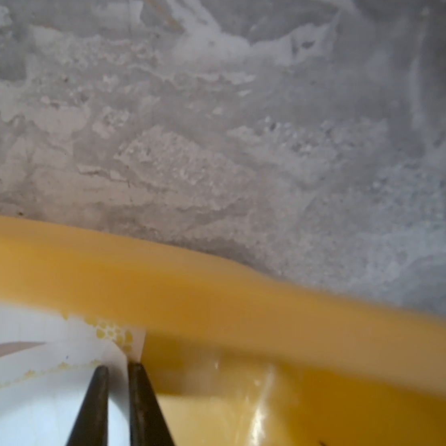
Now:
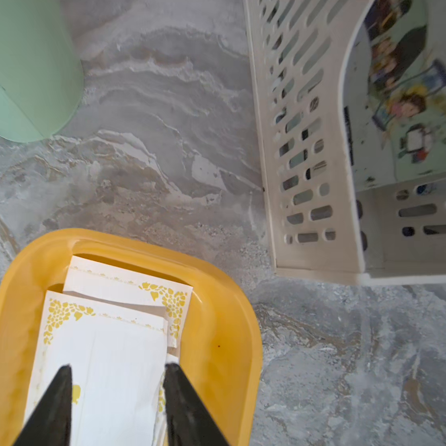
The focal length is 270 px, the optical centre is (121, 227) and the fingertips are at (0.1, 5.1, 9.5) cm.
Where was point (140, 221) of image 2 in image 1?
[106, 129]
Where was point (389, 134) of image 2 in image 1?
out of view
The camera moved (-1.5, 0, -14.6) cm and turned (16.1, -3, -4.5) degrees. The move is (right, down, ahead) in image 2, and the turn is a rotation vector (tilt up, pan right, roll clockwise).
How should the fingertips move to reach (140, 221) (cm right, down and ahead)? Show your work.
Same point in image 1: (106, 129)
Lens distortion: small
Corrected for the turn = (106, 129) rotated by (-16.1, 3, 4.5) degrees = (125, 209)
Disparity in x = 125 − 140 = -15 px
Pixels from centre = 125 − 121 = 4 px
Depth = (focal length × move right − pixels from centre × move ahead) ÷ disparity = (270 × (-1.5) − 4 × (-14.6)) ÷ (-15) = (-405 − (-58.4)) ÷ (-15) = -346.6 ÷ (-15) = 23.1 cm
Right of the camera = (x − centre x) × depth ÷ focal length = (140 − 121) × 23.1 ÷ 270 = 1.6 cm
Down from the camera = (y − centre y) × depth ÷ focal length = (221 − 227) × 23.1 ÷ 270 = -0.5 cm
Offset = (right, down, depth) − fingertips = (1.6, -0.5, 23.1) − (0.1, 5.1, 9.5) = (1.5, -5.6, 13.6) cm
Between the fingers? no
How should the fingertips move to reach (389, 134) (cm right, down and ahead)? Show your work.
Same point in image 1: out of view, so can't triangulate
Estimated depth ≈ 15.2 cm
Right of the camera ≈ 15.2 cm
Down from the camera ≈ -4.9 cm
Offset = (right, down, depth) − fingertips = (15.2, -4.9, 15.2) − (0.1, 5.1, 9.5) = (15.1, -10.0, 5.7) cm
Between the fingers? no
